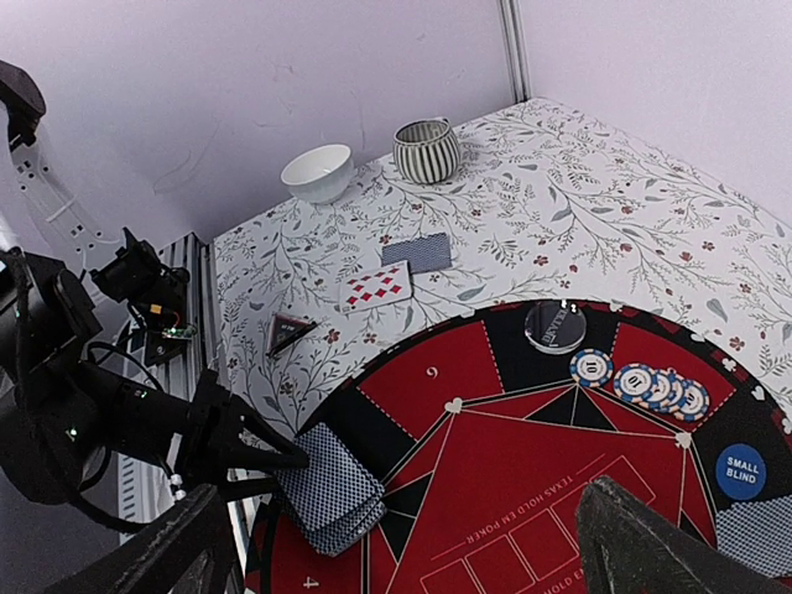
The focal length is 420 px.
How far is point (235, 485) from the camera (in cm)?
28.5
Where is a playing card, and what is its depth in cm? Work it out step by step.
Position in the image: (386, 285)
Endpoints: (340, 298), (409, 278)
Size in pixels = √((409 − 340)² + (298 − 278)²) = 72 px
True size ≈ 8.5 cm
Depth = focal length × true size / size in pixels = 420 × 8.5 / 72 = 49.6 cm
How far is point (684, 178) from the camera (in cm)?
49.2
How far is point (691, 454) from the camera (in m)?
0.264
